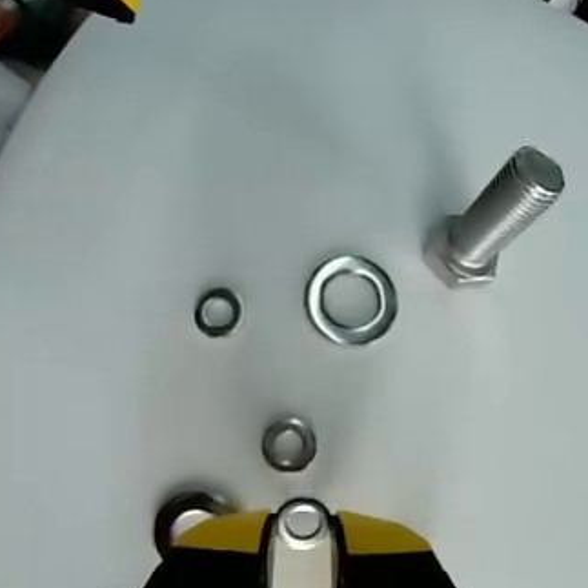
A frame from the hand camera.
width of the small washer at pixel <374, 328> less than 0.05 m?
[a] Yes
[b] No
Answer:
a
The small washer at pixel <374, 328> is the destination. Which way should the large bolt at pixel <466, 243> be pushed: left or right?
[a] right
[b] left
Answer:
b
